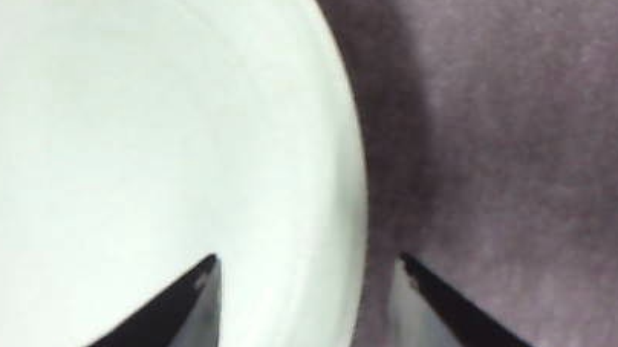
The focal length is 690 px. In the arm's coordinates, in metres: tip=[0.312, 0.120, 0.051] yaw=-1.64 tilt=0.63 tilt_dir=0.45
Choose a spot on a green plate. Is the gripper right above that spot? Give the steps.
Green plate: pixel (69, 142)
Where the gripper would land: (346, 268)
Error right in the image ≈ -0.092 m
Error up in the image ≈ 0.036 m
Image right, in the arm's axes = (cos(yaw), sin(yaw)) = (cos(-1.64), sin(-1.64)) = (-0.069, -0.998)
Image up, in the arm's axes = (-sin(yaw), cos(yaw)) = (0.998, -0.069)
Move = error right × image right + error up × image up = -0.092 × (-0.069, -0.998) + 0.036 × (0.998, -0.069) = (0.042, 0.089) m
New position = tip + move = (0.312, 0.120) + (0.042, 0.089) = (0.354, 0.209) m
Distance to move = √(0.042² + 0.089²) = 0.098 m
Lined up (within 0.02 m)? 0.098 ≥ 0.02, so no
